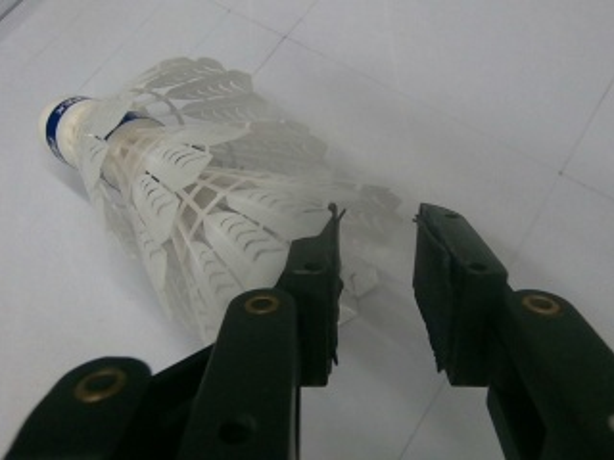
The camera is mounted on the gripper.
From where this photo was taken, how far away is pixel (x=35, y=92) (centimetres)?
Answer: 18.6
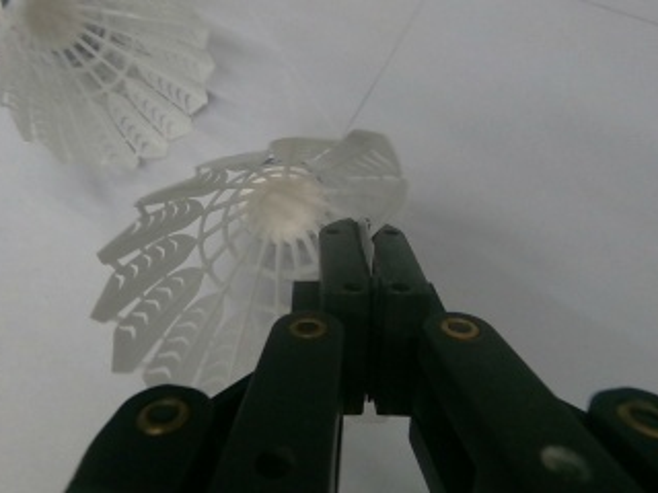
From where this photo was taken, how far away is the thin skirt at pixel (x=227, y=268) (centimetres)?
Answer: 14.4
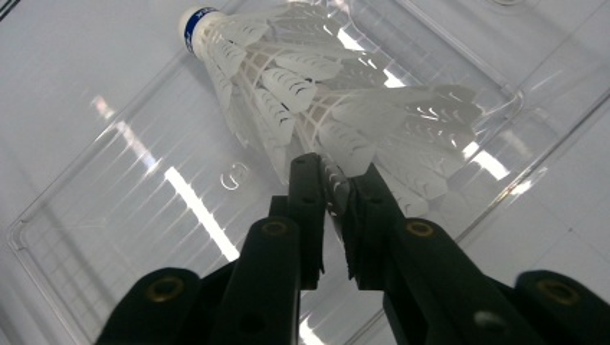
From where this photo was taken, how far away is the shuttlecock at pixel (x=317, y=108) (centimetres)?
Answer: 11.0
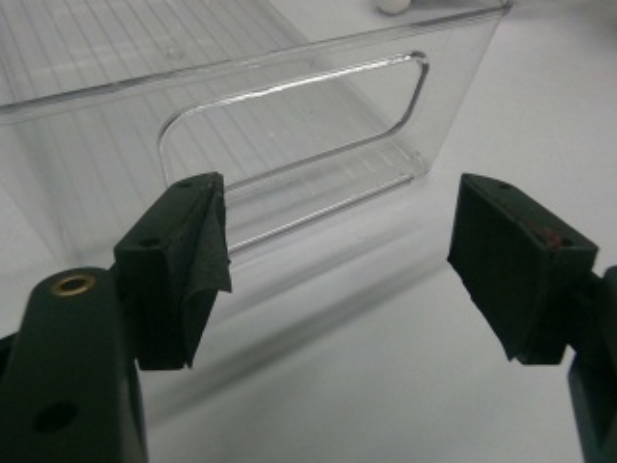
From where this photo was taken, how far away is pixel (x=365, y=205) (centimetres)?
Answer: 18.1
